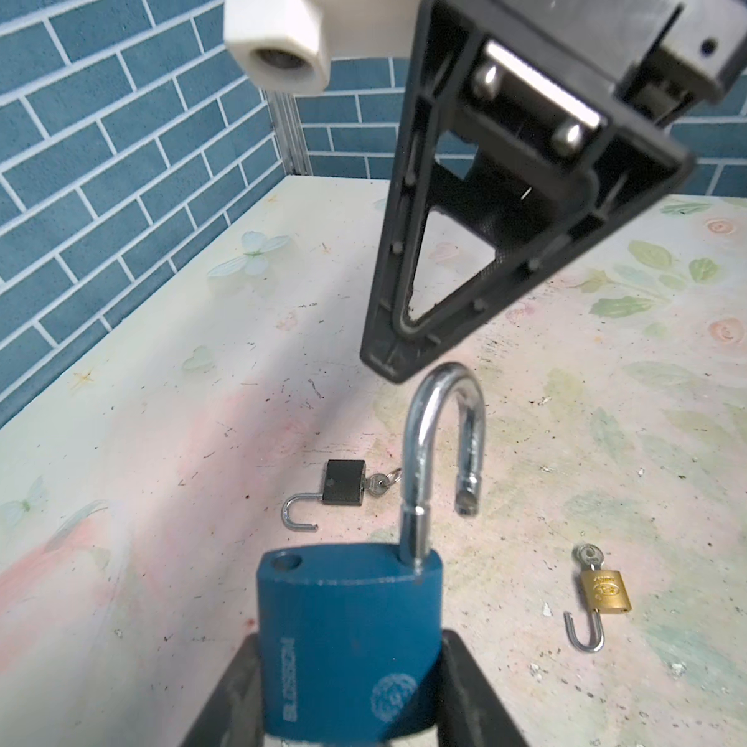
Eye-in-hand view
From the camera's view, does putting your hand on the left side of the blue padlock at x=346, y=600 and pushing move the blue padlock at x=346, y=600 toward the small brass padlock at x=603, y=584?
yes
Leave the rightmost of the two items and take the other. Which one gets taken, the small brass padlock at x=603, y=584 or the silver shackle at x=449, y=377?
the silver shackle
